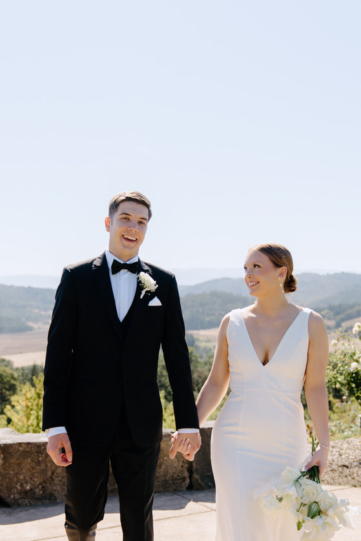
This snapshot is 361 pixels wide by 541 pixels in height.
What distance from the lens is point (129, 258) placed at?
3019 mm

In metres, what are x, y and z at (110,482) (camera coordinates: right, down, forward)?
(-0.59, 1.81, 5.33)

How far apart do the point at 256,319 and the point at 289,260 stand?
0.34m

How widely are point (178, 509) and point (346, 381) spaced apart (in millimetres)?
2913

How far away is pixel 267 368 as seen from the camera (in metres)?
3.13

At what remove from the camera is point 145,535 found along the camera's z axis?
276 cm

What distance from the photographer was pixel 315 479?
2837mm

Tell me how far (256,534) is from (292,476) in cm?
36

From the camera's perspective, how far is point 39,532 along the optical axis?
4390 mm

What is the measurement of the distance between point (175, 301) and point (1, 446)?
2.73m

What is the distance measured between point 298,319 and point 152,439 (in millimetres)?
954

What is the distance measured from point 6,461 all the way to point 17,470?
113 mm

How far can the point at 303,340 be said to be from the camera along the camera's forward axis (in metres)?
3.13

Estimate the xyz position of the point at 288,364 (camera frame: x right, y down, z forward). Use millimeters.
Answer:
(529, 463, 3115)

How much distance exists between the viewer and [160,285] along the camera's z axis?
300cm

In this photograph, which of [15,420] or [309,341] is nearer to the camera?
[309,341]

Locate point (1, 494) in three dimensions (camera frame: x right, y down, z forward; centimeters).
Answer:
(-142, 177, 497)

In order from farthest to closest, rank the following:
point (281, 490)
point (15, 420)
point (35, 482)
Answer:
1. point (15, 420)
2. point (35, 482)
3. point (281, 490)

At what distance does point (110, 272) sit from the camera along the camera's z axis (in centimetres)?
296

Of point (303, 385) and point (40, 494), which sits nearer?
point (303, 385)

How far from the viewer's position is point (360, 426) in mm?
8541

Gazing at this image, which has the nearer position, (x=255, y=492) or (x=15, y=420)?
(x=255, y=492)

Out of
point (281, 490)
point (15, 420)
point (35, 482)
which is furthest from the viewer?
point (15, 420)
